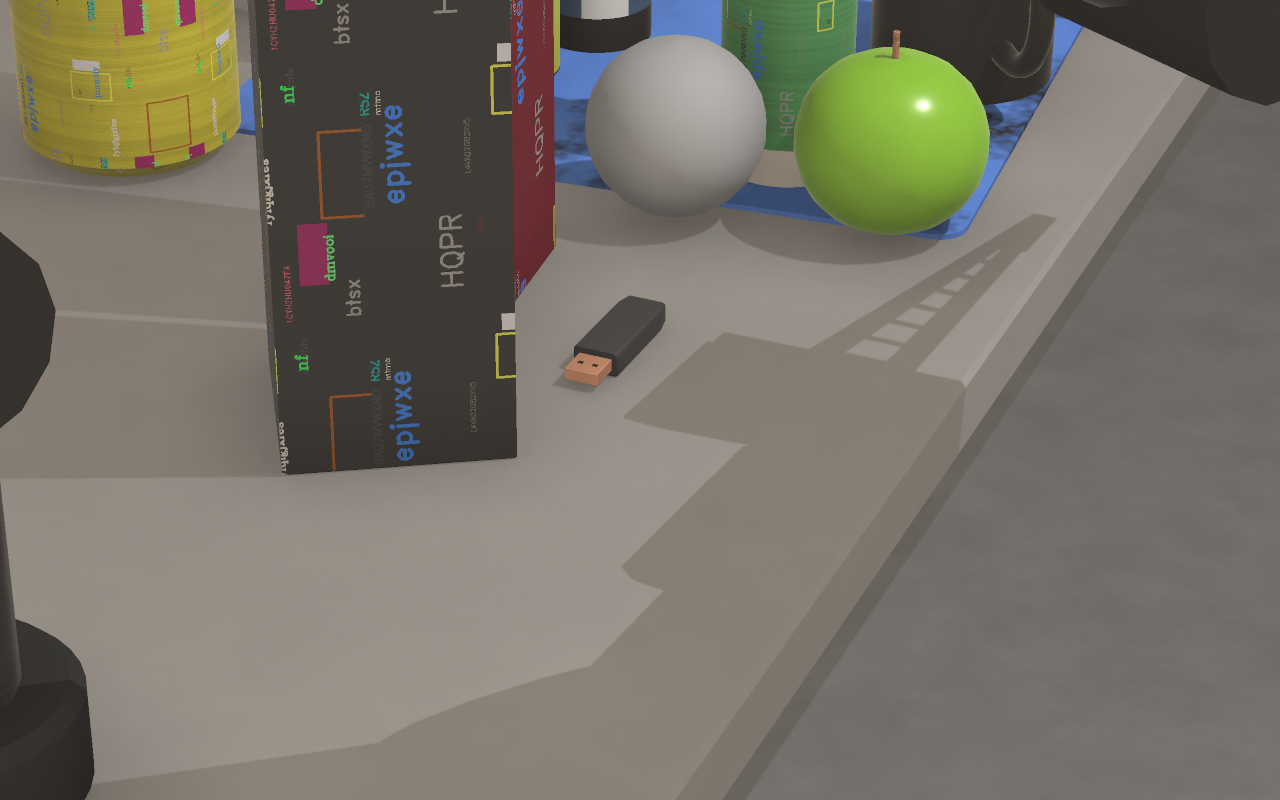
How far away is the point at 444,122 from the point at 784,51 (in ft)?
0.79

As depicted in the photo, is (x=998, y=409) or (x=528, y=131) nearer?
(x=528, y=131)

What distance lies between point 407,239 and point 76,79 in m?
0.25

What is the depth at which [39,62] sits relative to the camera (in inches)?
45.92

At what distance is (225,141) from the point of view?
3.931ft

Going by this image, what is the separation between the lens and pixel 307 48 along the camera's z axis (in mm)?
926

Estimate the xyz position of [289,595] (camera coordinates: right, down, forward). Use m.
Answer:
(-0.105, 0.059, 0.935)

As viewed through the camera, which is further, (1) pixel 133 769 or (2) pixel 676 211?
(2) pixel 676 211

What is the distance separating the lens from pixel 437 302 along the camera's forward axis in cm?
97.4

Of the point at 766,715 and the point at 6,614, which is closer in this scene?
the point at 6,614

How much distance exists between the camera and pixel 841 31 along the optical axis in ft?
3.80

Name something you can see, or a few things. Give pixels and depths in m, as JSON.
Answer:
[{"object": "USB stick", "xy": [616, 340], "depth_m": 1.058}]

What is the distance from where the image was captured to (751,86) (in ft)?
3.72

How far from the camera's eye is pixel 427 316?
97.6 centimetres

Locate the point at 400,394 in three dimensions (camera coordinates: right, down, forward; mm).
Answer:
(-76, -2, 988)

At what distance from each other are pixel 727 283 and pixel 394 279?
0.18 m

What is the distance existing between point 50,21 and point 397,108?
10.36 inches

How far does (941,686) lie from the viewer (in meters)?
2.20
